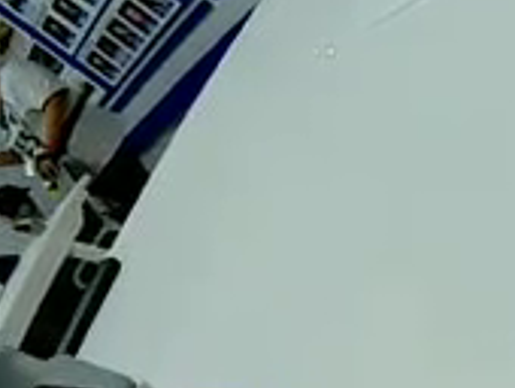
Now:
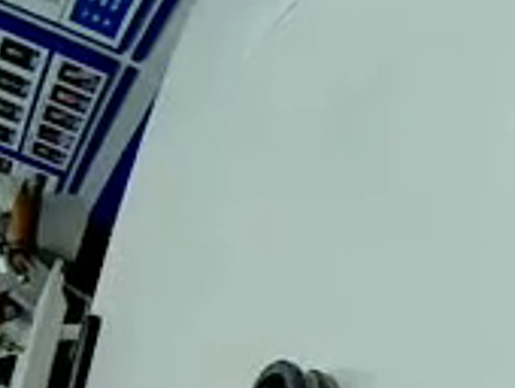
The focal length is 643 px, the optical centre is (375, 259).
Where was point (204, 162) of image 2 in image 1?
[280, 140]
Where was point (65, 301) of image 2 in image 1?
[83, 217]
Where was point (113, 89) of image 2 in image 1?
[183, 18]
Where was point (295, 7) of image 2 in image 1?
[426, 0]
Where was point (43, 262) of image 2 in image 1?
[70, 172]
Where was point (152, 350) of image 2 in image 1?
[175, 336]
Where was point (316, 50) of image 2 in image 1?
[453, 61]
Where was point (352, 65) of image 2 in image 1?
[506, 99]
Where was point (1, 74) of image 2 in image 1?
out of view
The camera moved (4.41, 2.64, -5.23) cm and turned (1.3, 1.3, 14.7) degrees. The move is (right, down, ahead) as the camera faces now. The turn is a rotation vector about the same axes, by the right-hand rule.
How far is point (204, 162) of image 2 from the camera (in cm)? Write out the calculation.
Same point in image 1: (280, 140)
Lens distortion: too large to triangulate
Depth ≈ 53.0 cm
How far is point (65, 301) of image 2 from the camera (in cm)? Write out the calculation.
Same point in image 1: (83, 217)
Lens distortion: too large to triangulate
Depth ≈ 214.8 cm
